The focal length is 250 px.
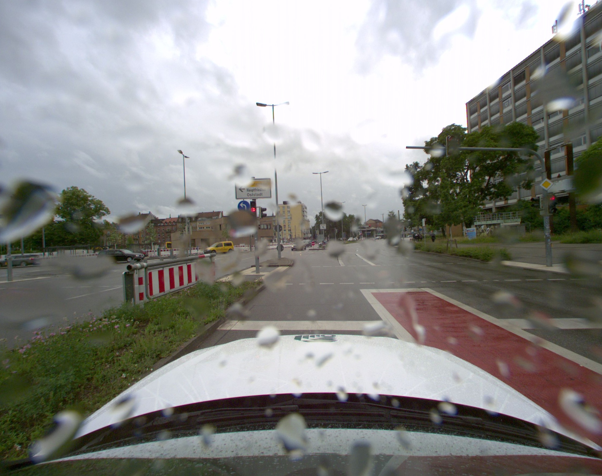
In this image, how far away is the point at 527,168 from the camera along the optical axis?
40.2m

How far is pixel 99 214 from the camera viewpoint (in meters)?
80.3

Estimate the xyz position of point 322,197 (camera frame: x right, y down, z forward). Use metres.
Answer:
(3.53, -6.44, 40.80)

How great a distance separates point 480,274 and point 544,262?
525 cm

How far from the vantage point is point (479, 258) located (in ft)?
50.6

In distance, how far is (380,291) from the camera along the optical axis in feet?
24.0

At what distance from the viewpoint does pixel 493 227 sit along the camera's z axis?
31362 millimetres

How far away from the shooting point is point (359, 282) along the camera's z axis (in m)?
9.01

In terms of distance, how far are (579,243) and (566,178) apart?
1351 cm

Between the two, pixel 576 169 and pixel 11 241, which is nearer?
pixel 576 169

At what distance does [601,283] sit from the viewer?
23.5 ft

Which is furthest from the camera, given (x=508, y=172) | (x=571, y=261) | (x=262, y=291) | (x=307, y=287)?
(x=508, y=172)

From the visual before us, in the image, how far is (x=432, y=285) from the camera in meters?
7.85

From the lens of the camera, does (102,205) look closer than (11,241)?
No

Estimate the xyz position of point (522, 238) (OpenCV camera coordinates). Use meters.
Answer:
(24.33, -0.01, 26.82)

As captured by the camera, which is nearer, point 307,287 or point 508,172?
point 307,287

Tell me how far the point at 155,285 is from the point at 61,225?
3642 inches

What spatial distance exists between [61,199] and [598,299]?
334 feet

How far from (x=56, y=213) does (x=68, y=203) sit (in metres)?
6.41

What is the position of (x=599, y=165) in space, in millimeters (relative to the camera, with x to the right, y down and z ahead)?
(13703, -3292, 11064)

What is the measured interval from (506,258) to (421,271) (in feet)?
23.4

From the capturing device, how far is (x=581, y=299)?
18.1 ft

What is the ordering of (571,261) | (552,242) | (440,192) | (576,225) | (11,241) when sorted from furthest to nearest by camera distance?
(576,225), (552,242), (440,192), (11,241), (571,261)
